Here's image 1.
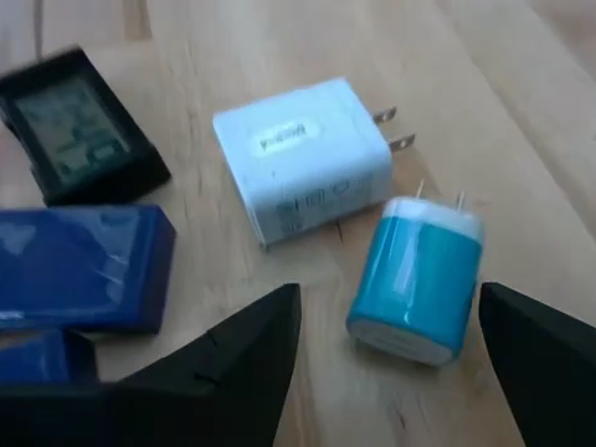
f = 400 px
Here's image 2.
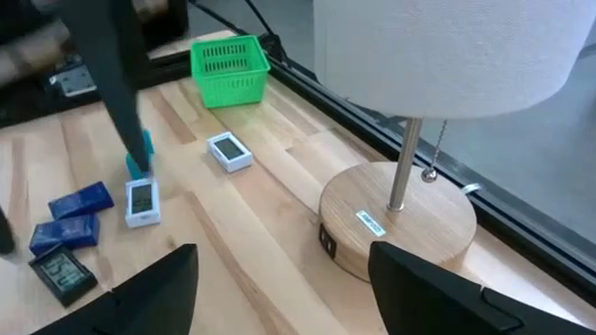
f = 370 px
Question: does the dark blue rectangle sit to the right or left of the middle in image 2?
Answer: left

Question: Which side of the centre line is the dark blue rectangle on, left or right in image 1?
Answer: left

